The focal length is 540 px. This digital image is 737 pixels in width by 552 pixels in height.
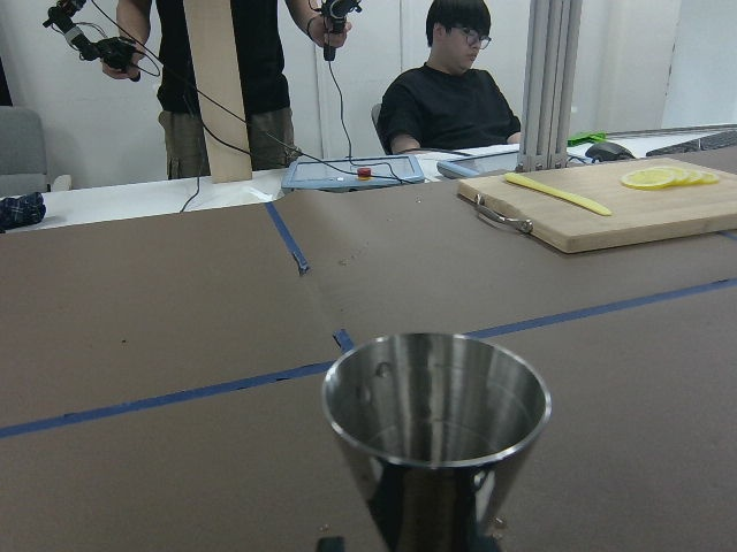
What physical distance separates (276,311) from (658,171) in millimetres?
504

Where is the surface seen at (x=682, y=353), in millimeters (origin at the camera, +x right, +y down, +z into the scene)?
(197, 47, 335)

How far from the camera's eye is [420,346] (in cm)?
14.3

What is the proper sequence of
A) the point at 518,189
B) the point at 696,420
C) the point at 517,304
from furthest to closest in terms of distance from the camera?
the point at 518,189 → the point at 517,304 → the point at 696,420

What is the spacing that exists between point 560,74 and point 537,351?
510 millimetres

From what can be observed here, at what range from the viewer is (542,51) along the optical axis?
27.31 inches

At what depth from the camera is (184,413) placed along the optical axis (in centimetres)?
30.0

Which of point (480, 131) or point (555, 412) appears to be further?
point (480, 131)

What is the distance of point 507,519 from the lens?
0.740ft

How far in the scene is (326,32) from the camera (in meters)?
1.355

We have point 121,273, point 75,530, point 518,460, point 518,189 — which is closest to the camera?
point 518,460

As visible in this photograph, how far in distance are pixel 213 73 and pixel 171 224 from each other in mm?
674

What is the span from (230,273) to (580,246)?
318 mm

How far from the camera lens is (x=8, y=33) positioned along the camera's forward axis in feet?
6.869

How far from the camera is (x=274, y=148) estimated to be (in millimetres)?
1620

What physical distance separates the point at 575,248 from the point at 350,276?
0.675ft

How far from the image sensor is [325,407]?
0.383 ft

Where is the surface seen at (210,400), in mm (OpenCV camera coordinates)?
(-92, 70, 310)

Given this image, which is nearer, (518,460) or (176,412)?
(518,460)

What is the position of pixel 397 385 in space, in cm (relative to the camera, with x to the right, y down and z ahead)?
(0.8, 2.9, 14.4)

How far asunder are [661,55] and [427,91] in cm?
120.0

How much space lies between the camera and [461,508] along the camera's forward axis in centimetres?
11.7
